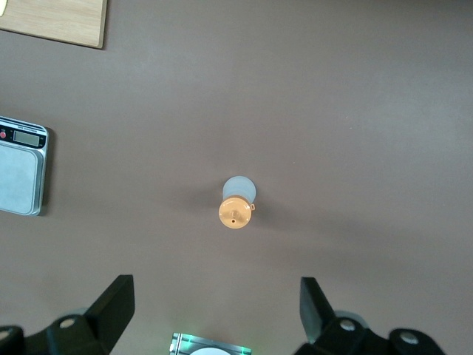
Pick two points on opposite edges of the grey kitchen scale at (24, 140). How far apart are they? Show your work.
Physical span ≈ 19.8 cm
Edge pixels: (24, 122), (24, 214)
Span in pixels = 214 - 122 = 92 px
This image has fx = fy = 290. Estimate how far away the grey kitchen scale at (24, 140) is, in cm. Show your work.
Depth = focal length × physical span / span in pixels = 290 × 19.8 / 92 = 62.4 cm
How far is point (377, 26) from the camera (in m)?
0.55
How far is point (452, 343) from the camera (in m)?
0.66
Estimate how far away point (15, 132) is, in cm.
59.8
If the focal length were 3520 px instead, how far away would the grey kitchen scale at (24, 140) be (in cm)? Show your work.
Depth = focal length × physical span / span in pixels = 3520 × 19.8 / 92 = 757.6 cm
